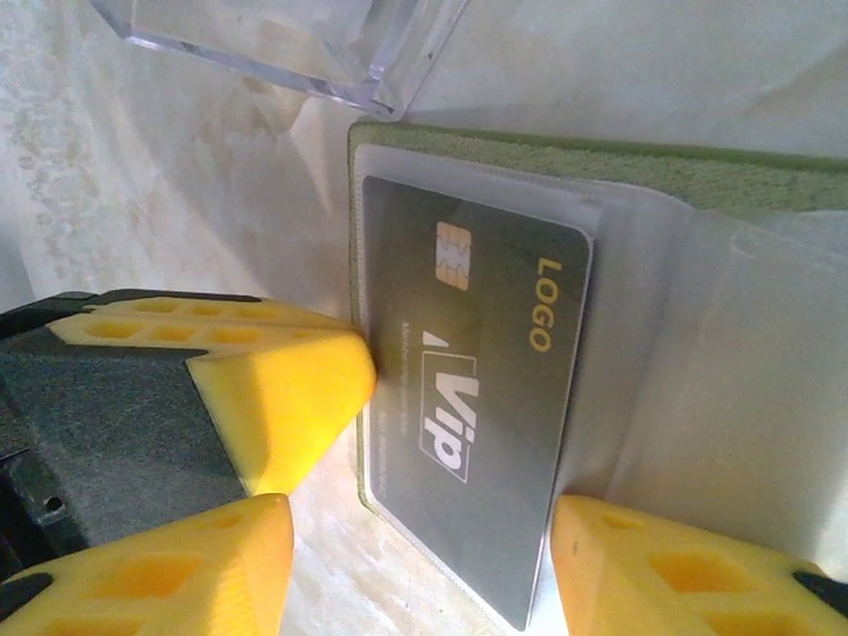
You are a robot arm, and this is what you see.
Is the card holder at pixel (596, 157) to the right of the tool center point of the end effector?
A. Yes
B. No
A

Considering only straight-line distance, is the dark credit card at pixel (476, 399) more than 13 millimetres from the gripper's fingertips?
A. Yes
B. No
A

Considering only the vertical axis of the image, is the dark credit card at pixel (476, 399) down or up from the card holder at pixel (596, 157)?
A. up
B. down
B

